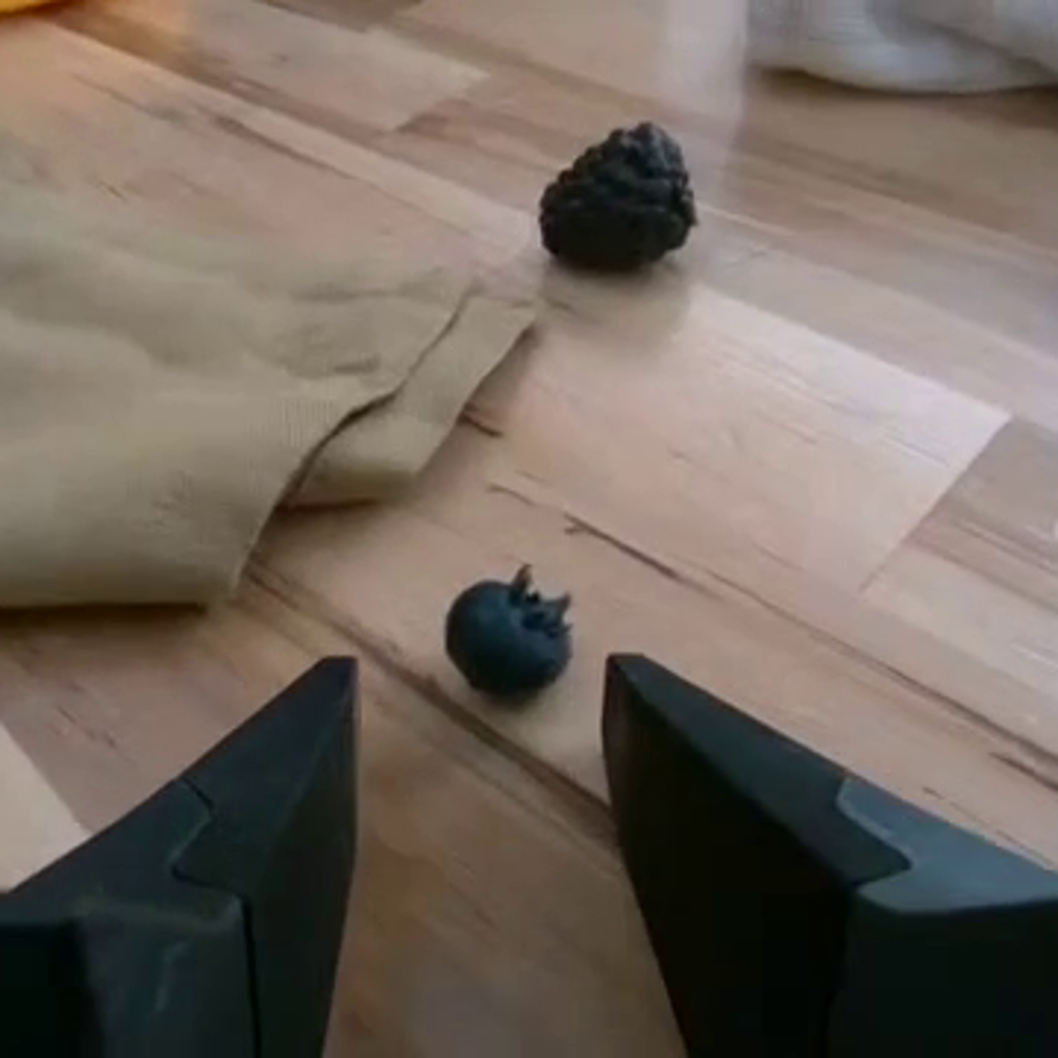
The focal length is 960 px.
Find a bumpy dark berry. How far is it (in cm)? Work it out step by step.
Location: (615, 201)
Opposite edges: (541, 221), (689, 183)
Span in pixels = √((689 - 541)² + (221 - 183)²) = 153 px
True span ≈ 2.6 cm
Depth = focal length × true span / span in pixels = 960 × 2.6 / 153 = 16.3 cm
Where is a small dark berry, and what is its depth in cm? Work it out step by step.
Location: (506, 627)
Opposite edges: (448, 633), (568, 633)
Span in pixels = 568 - 448 = 120 px
True span ≈ 1.4 cm
Depth = focal length × true span / span in pixels = 960 × 1.4 / 120 = 11.2 cm
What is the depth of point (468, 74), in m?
0.236
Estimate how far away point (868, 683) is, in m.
0.115
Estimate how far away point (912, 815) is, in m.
0.067
